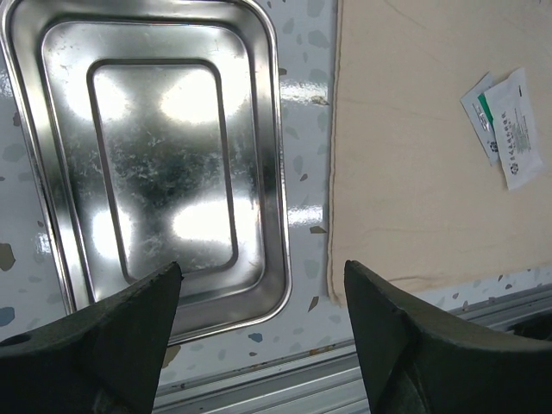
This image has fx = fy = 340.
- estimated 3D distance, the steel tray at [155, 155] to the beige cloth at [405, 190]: 9.6 inches
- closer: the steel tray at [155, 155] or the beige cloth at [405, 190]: The steel tray
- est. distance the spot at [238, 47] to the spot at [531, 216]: 16.5 inches
